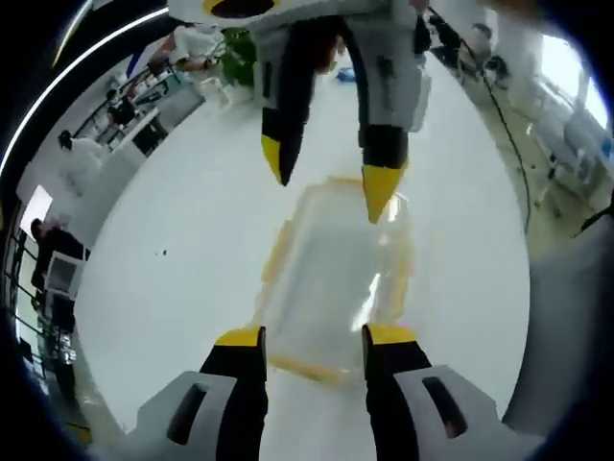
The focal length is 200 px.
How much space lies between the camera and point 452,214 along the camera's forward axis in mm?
231

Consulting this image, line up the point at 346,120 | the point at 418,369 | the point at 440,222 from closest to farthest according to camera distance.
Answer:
the point at 418,369, the point at 440,222, the point at 346,120

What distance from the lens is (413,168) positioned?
11.21 inches

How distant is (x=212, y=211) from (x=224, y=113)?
1.617 feet

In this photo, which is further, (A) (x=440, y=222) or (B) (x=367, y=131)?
(A) (x=440, y=222)

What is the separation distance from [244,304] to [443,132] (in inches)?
18.56

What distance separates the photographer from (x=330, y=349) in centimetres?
18.7

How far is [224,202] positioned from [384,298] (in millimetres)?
295

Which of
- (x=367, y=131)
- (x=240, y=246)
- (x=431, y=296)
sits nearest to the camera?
(x=367, y=131)

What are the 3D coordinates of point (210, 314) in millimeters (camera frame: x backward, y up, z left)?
(-232, -112, 137)

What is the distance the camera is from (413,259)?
0.709 feet

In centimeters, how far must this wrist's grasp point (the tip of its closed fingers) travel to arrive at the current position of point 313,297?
9.9

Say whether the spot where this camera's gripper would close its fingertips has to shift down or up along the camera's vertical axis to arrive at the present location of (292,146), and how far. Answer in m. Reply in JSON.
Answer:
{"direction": "up", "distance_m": 0.112}

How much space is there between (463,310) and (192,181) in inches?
21.37

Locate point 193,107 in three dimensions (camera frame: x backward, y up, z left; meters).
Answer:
(-1.746, 1.445, 1.396)

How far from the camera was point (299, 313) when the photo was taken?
0.702 feet

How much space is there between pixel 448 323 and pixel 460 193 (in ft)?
0.62

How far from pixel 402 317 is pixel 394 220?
4.78 inches

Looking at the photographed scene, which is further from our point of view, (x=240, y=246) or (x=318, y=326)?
(x=240, y=246)

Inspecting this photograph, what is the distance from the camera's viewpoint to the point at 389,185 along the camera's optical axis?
0.11 meters

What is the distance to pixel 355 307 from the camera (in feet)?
0.67

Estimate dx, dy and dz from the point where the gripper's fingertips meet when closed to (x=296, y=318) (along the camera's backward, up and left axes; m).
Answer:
(-0.087, -0.047, 0.015)

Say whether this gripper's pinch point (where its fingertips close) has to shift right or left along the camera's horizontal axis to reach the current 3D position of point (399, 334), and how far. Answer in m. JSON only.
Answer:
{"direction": "right", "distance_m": 0.045}

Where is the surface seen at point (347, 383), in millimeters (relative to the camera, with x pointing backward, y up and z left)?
(-163, -156, -36)

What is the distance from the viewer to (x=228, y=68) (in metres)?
0.39

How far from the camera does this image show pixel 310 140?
37.2 centimetres

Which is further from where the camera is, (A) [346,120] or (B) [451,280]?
(A) [346,120]
